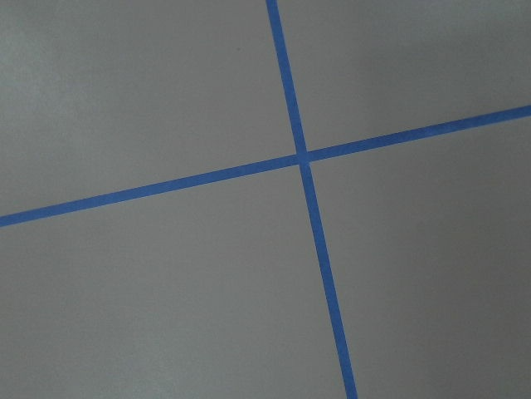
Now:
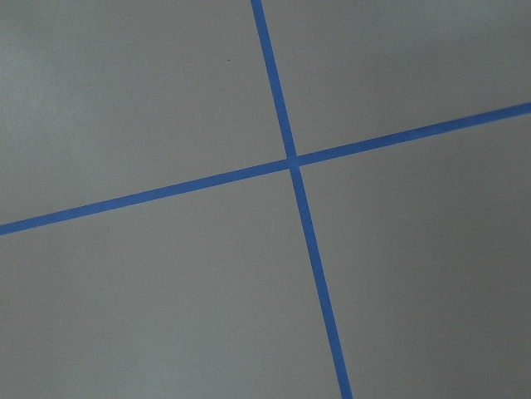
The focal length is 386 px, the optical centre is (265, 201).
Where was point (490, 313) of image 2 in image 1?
[501, 317]
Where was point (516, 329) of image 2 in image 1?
[526, 333]
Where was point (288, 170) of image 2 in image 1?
[297, 166]
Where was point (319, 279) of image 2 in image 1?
[327, 279]
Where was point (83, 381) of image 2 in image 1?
[82, 378]
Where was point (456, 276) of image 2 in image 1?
[467, 278]
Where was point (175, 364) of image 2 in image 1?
[177, 363]
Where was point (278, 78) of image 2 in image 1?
[289, 70]
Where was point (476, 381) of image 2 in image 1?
[484, 385]
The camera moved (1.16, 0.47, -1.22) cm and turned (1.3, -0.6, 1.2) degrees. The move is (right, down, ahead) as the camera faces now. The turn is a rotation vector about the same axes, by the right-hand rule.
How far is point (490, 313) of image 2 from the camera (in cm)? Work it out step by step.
Same point in image 1: (501, 317)
Lens distortion: small
Without the rotation = (501, 317) rotated by (-1.3, 0.6, -1.2) degrees = (511, 322)
Shift in x = 511 - 490 = 21 px
Pixels from centre = 511 - 265 = 246 px
Depth = (focal length * move right - pixels from centre * move ahead) / shift = (386 * 1.16 - 246 * (-1.22)) / 21 = (447.76 - (-300.12)) / 21 = 747.88 / 21 = 35.6 cm
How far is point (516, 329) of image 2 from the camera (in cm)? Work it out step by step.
Same point in image 1: (526, 333)
Lens distortion: small
Without the rotation = (526, 333) rotated by (-1.3, 0.6, -1.2) degrees = (537, 338)
Shift in x = 537 - 516 = 21 px
Pixels from centre = 537 - 265 = 272 px
Depth = (focal length * move right - pixels from centre * move ahead) / shift = (386 * 1.16 - 272 * (-1.22)) / 21 = (447.76 - (-331.84)) / 21 = 779.6 / 21 = 37.1 cm
